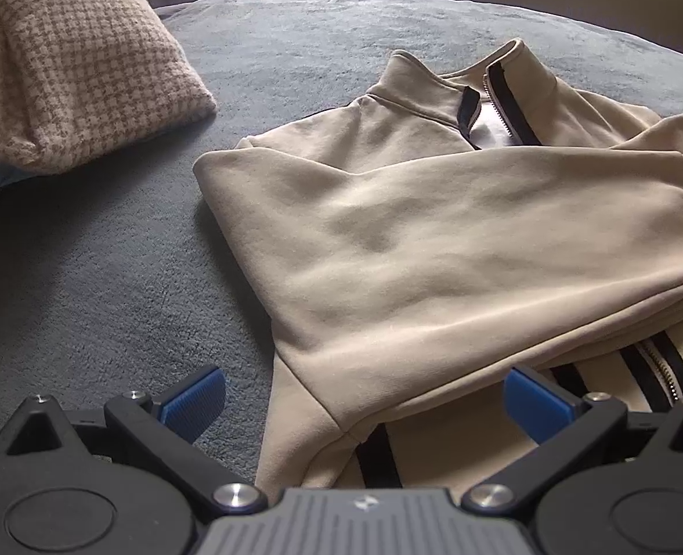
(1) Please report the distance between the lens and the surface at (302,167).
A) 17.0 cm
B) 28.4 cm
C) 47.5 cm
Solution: B) 28.4 cm
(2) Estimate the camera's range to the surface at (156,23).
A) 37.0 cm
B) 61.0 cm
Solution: A) 37.0 cm
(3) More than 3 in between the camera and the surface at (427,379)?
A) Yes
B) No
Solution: A) Yes
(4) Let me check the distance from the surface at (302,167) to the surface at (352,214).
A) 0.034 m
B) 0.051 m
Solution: B) 0.051 m
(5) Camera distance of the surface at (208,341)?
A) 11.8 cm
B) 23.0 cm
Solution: B) 23.0 cm
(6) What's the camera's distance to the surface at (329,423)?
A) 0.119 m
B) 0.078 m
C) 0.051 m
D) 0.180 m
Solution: D) 0.180 m
